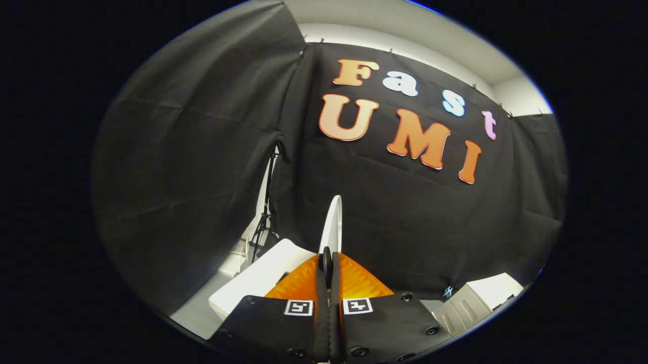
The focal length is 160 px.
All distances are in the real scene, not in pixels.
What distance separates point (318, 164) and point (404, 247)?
969 mm

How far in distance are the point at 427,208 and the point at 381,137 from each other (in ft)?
2.061

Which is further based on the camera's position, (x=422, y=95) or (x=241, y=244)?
(x=241, y=244)

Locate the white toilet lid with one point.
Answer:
(334,222)

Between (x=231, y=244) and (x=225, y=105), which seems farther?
(x=231, y=244)

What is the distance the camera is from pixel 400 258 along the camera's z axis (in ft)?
3.525

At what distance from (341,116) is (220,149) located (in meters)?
0.789

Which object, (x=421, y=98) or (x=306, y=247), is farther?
(x=306, y=247)

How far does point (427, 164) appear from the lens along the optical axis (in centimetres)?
90.7

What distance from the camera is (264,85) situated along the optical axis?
0.761 m

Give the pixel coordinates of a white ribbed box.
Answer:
(478, 301)

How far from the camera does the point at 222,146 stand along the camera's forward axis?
26.64 inches

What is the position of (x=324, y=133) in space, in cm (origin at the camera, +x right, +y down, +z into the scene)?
(-3.1, -40.0, 106.6)

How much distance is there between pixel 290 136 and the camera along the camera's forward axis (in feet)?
3.671

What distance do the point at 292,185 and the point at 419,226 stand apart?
1.025 metres

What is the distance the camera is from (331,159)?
3.554 feet

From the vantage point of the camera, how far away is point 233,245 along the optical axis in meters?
0.947

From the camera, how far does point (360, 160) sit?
1.030 metres

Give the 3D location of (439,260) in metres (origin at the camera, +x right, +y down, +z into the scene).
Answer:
(0.928, 0.728, 0.982)

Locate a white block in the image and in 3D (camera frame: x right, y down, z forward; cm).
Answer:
[258,282], at (-16.8, 27.2, 29.6)

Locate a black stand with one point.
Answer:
[265,217]
